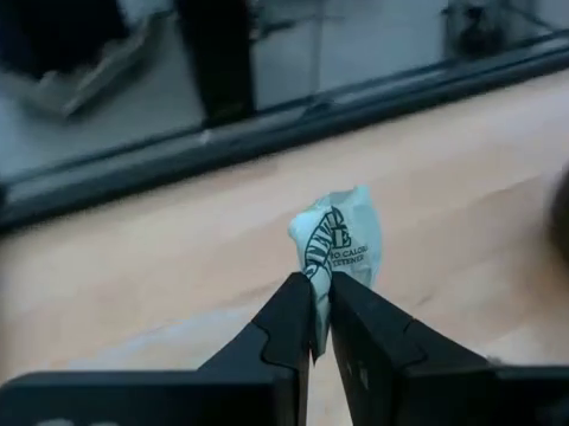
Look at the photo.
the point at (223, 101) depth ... 168cm
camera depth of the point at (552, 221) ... 26cm
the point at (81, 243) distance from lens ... 28cm
